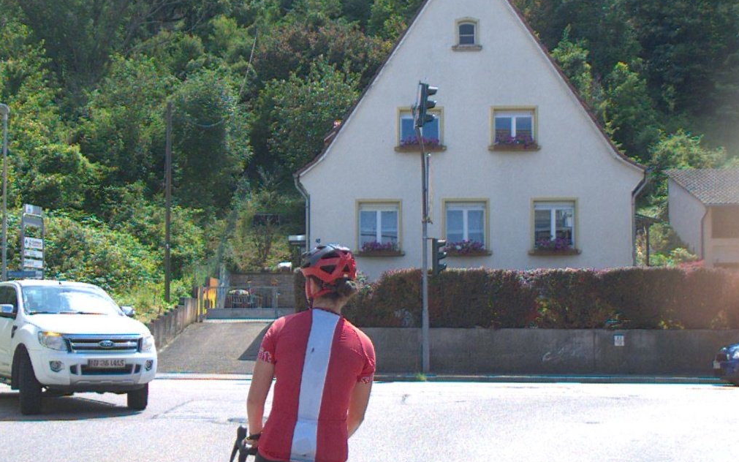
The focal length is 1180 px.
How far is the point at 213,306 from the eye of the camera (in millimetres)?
46044

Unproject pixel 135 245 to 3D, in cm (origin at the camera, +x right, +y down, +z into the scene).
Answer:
(-919, 55, 4591)

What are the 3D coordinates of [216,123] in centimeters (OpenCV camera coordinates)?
(-702, -473, 5407)

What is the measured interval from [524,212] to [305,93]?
26399mm

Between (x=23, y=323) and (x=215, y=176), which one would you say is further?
(x=215, y=176)

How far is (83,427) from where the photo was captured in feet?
45.9

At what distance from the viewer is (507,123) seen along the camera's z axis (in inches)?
1594

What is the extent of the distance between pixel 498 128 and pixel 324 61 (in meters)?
29.1

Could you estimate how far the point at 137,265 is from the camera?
130 ft

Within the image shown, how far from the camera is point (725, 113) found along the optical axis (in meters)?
69.2

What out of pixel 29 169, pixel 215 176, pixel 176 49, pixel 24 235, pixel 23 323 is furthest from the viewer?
pixel 176 49

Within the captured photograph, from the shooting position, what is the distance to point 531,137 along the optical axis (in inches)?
1389

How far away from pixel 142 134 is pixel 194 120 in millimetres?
3149

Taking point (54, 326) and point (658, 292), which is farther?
point (658, 292)

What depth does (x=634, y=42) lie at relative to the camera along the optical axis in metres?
72.4

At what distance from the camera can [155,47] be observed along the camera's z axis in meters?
65.9

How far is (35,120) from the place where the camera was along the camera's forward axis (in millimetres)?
53098

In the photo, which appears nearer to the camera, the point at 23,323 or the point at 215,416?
the point at 215,416

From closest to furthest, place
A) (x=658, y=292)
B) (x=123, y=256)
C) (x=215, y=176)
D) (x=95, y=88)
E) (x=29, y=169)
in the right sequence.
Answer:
(x=658, y=292) < (x=123, y=256) < (x=29, y=169) < (x=215, y=176) < (x=95, y=88)

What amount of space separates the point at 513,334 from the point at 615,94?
40770 mm

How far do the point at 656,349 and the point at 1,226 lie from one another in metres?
18.3

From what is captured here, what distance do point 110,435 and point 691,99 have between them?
6385 cm

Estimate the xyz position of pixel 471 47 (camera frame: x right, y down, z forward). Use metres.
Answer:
(2.98, -5.14, 35.51)
